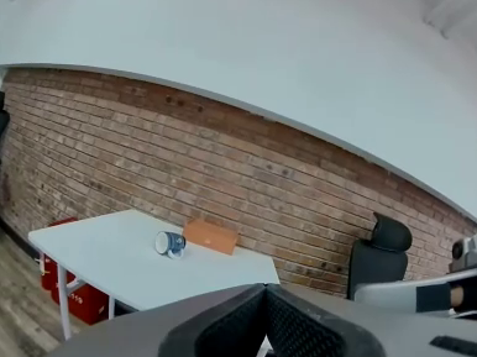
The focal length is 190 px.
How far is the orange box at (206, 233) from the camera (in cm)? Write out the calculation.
Real size: about 23.3 cm
Endpoints: (184, 227), (235, 243)
Size in pixels = sqrt((235 - 184)^2 + (243 - 227)^2) = 53 px
Distance = focal length * real size / size in pixels = 190 * 23.3 / 53 = 83.5 cm
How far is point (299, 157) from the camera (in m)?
0.936
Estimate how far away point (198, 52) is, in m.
0.738
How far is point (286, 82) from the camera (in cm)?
77.2
